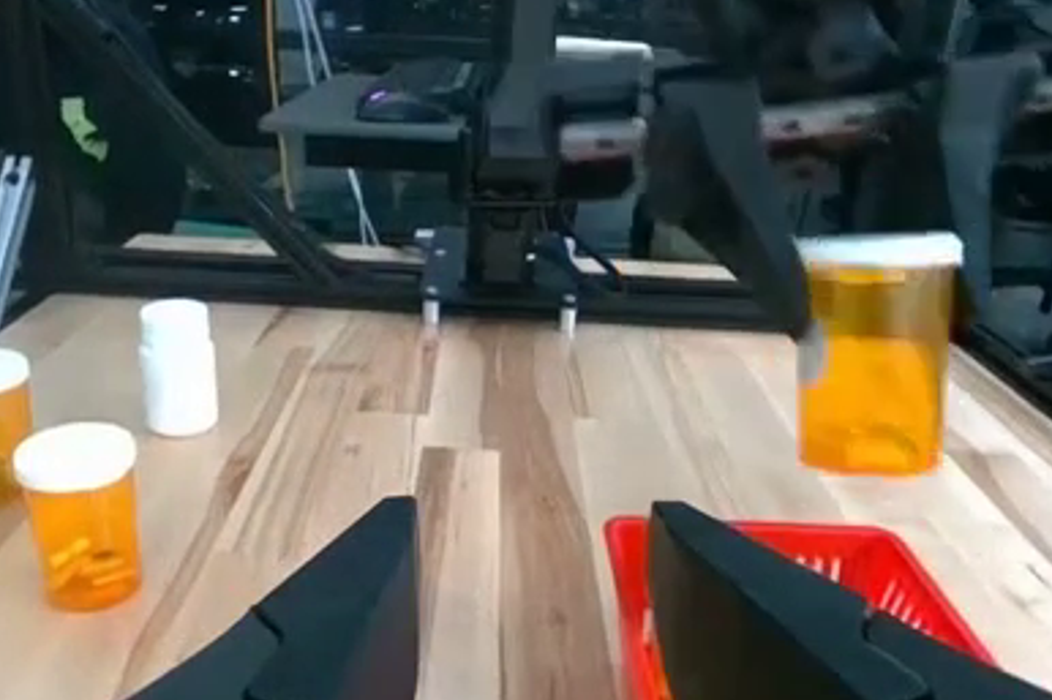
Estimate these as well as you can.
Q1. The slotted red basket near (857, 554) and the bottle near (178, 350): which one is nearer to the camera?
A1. slotted red basket

